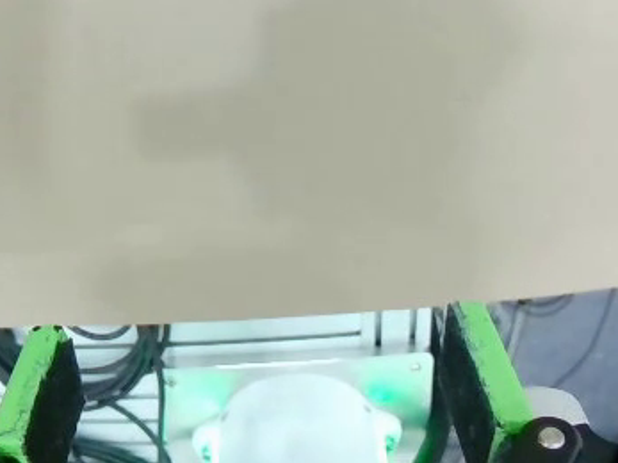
Operator: Report the depth value at the tan tabletop at (303, 9). Roughly is fine.
Robot: 28 cm
Operator: From the camera, how far is pixel (241, 45)? Roughly is fine.
Robot: 29 cm
Operator: whether pixel (567, 305) is farther from the viewer than pixel (335, 121)
Write 1 for yes and 0 for no.
Robot: 1
Operator: Depth to pixel (414, 70), please. Roughly is fine.
Robot: 30 cm
Operator: Find the depth of pixel (431, 431). Roughly is fine.
Robot: 57 cm
Operator: How far away does pixel (528, 316) sit from the point where this was shot? Roughly is fine.
Robot: 146 cm
Operator: So how far is pixel (431, 431) from the tan tabletop at (303, 9)? Roughly is fine.
Robot: 42 cm
Operator: What distance is there between pixel (567, 305) and pixel (241, 45)? Roughly is fine.
Robot: 137 cm
